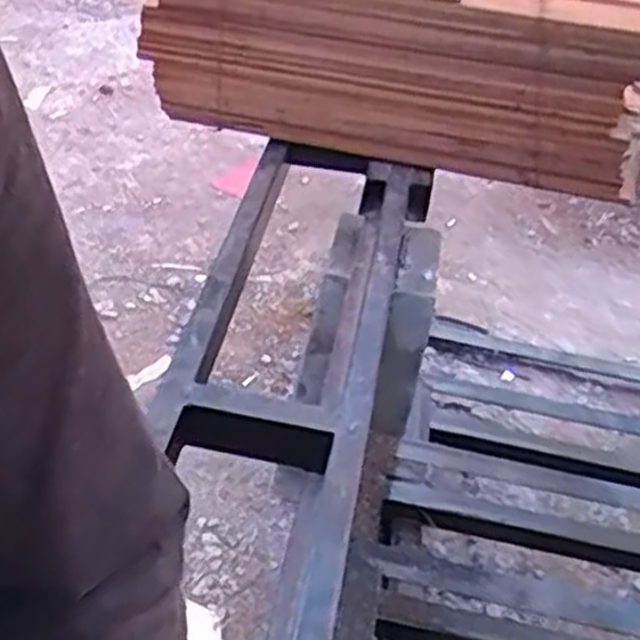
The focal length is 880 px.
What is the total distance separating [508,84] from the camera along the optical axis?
3.574 ft

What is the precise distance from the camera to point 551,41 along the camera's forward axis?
109.1cm

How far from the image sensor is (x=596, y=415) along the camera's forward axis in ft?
5.499

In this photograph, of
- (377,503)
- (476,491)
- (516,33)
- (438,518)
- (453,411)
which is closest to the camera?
(516,33)

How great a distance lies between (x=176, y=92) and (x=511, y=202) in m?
1.656

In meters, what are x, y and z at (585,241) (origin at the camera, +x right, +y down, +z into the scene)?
(0.756, -0.225, 2.559)

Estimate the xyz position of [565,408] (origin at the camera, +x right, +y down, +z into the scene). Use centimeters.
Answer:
(46.2, 16.8, 169.6)

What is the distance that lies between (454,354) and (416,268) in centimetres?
68.0

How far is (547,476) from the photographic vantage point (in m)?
1.316

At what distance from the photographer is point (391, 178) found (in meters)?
1.128

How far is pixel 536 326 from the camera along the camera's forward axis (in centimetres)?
213.9

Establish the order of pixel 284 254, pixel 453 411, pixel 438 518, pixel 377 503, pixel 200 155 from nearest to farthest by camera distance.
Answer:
1. pixel 377 503
2. pixel 438 518
3. pixel 453 411
4. pixel 284 254
5. pixel 200 155

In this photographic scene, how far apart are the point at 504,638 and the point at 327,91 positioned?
71.9cm

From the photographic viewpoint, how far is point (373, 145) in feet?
3.862

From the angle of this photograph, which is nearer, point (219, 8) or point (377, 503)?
point (219, 8)

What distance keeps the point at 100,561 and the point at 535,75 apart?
91.5cm

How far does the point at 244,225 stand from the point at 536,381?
1.109 m

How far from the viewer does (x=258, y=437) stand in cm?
81.8

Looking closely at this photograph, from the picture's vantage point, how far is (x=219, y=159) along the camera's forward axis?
98.75 inches

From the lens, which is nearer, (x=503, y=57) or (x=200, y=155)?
(x=503, y=57)

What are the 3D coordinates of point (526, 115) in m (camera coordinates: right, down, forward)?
(0.255, -0.253, 1.106)

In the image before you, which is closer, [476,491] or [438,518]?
[438,518]

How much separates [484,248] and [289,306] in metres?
0.640
